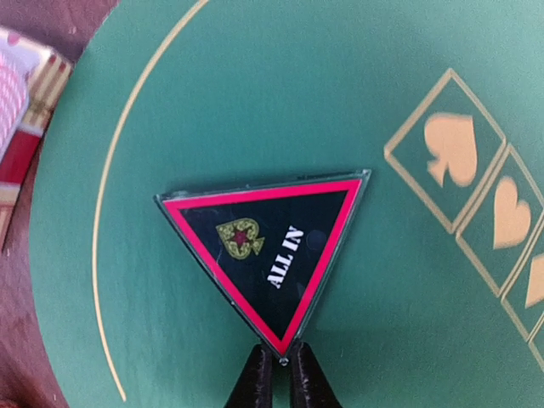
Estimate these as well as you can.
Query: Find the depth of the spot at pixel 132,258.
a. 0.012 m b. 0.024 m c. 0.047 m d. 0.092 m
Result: d
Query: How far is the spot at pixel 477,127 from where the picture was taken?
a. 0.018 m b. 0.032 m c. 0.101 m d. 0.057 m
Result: c
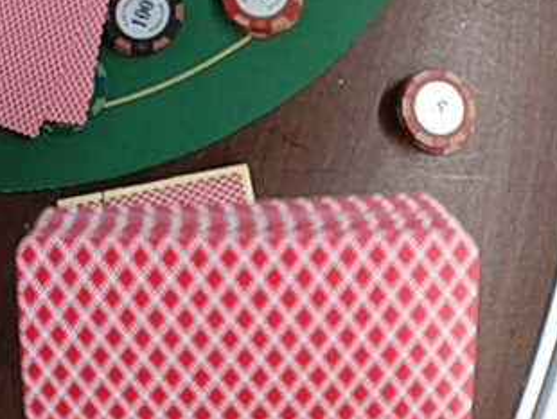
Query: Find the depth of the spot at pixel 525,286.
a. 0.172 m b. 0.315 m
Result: b
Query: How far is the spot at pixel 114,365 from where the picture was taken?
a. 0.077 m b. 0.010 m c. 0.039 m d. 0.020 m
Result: a
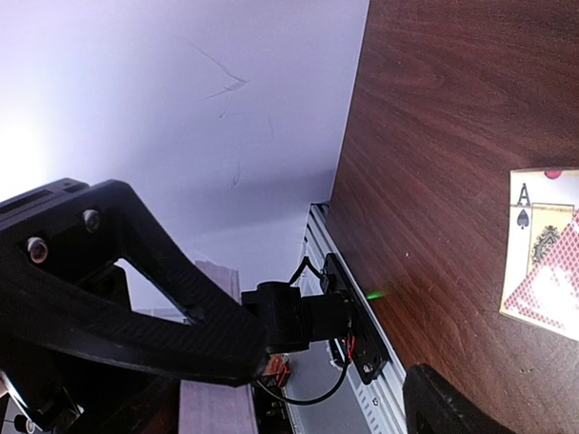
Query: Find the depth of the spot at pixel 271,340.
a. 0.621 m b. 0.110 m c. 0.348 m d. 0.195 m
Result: c
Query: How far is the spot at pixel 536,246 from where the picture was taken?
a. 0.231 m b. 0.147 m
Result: b
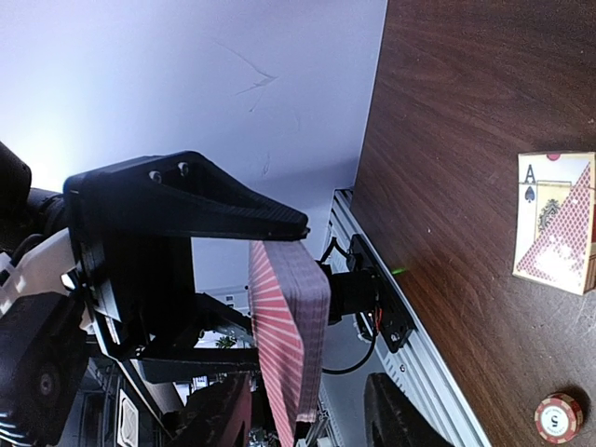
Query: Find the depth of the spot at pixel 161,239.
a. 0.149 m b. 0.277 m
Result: a
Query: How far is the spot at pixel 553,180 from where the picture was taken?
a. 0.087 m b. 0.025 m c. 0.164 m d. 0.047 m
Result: c
